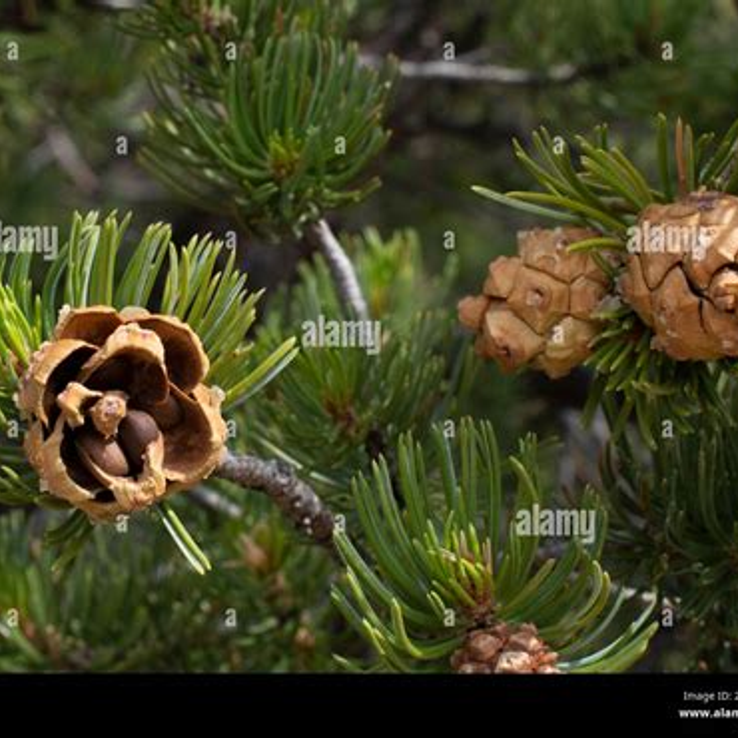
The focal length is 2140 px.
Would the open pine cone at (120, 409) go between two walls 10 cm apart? yes
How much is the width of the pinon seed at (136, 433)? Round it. Maybe 1 cm.
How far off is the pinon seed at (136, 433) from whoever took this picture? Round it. 51 cm.
